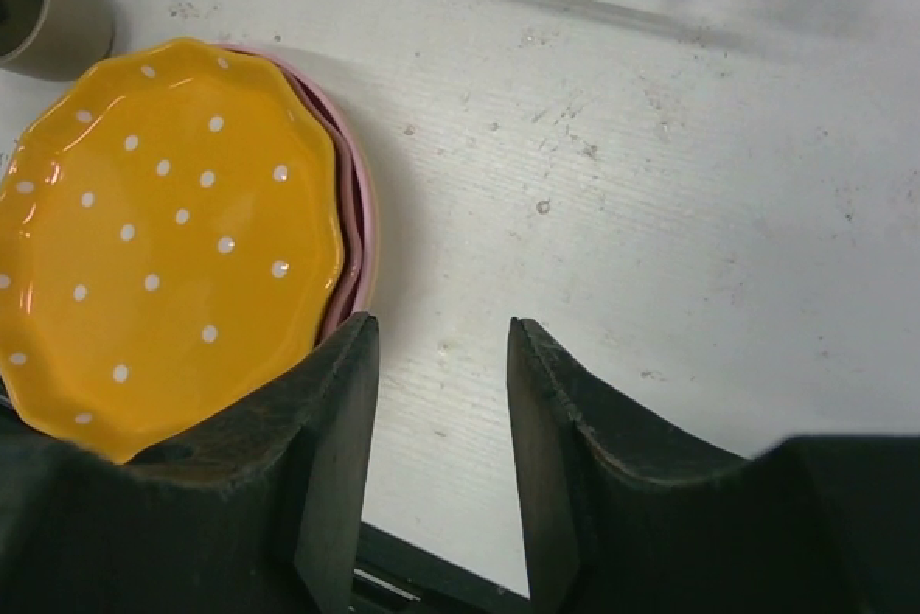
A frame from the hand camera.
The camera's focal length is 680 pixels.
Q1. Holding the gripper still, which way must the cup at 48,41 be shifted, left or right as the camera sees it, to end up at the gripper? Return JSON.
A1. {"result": "right"}

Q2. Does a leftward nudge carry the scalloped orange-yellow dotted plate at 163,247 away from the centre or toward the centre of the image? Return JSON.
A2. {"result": "away from the centre"}

